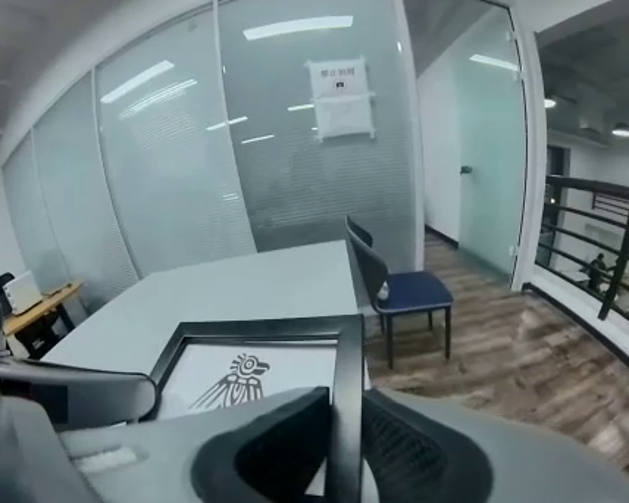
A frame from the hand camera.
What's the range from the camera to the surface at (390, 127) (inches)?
50.3in.
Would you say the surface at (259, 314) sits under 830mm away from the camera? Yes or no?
Yes.
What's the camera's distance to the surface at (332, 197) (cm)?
143.5cm.
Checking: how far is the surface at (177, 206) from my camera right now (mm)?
1498mm.
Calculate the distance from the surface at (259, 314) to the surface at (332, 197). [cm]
108.0cm.
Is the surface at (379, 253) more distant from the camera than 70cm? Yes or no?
Yes.
